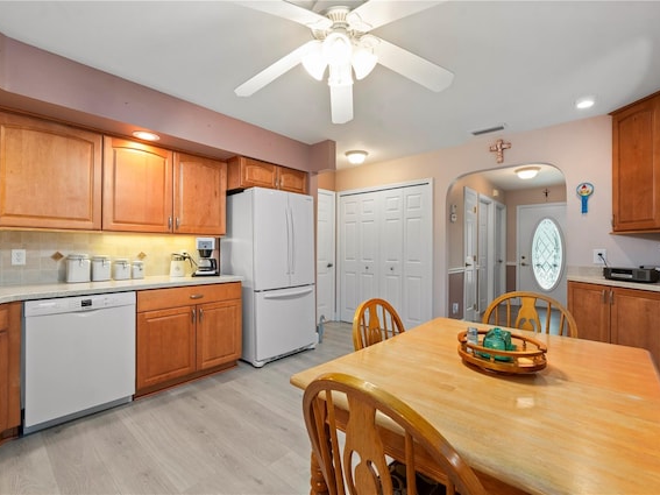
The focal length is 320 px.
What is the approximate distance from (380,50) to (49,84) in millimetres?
2022

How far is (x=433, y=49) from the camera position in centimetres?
192

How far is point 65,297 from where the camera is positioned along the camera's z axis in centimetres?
202

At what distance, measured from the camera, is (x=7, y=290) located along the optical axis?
200 centimetres

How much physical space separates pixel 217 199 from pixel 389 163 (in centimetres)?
244

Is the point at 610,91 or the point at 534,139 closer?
the point at 610,91

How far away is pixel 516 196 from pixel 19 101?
7301 millimetres

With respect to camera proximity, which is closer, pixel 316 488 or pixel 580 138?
pixel 316 488

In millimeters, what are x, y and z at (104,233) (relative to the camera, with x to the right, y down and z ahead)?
(-1874, -116, 2601)

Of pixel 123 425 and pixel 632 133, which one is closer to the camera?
pixel 123 425

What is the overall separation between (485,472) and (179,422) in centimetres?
208

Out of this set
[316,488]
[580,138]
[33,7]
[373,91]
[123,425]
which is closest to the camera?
[316,488]

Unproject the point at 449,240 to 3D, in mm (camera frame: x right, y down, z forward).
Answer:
(1566, -92, 4144)

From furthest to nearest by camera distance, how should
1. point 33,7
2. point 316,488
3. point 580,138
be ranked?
point 580,138 > point 33,7 > point 316,488

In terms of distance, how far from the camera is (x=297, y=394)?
2.51 m

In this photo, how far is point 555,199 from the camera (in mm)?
5932

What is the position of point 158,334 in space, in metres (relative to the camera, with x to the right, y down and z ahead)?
(-1.35, 0.69, 2.49)

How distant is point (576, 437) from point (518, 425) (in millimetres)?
119

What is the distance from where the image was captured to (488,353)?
1151 mm

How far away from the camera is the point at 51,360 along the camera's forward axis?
1963mm

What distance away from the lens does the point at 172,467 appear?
66.2 inches

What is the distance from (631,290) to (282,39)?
3.10 meters

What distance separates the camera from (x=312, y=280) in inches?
143
